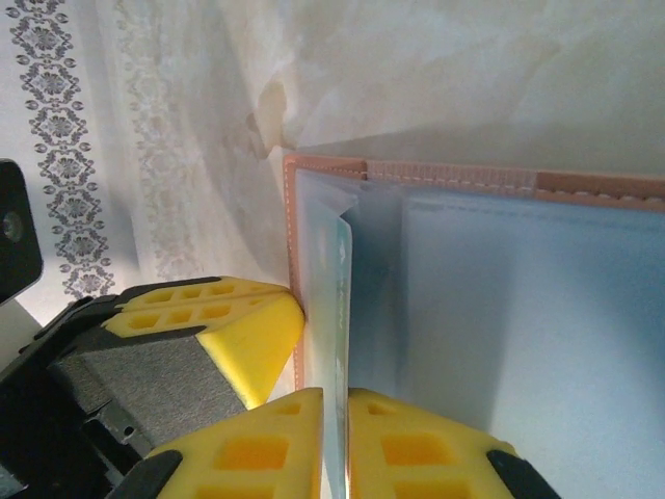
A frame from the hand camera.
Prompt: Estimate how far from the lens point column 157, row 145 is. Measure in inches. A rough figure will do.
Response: 14 inches

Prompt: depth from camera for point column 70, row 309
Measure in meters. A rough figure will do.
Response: 0.18 meters

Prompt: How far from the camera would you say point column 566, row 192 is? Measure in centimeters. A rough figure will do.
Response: 7 centimeters

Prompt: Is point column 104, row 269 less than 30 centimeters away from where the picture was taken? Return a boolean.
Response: false

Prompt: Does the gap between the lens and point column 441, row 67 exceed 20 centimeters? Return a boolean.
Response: false

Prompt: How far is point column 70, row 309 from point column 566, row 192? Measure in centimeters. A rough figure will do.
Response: 20 centimeters

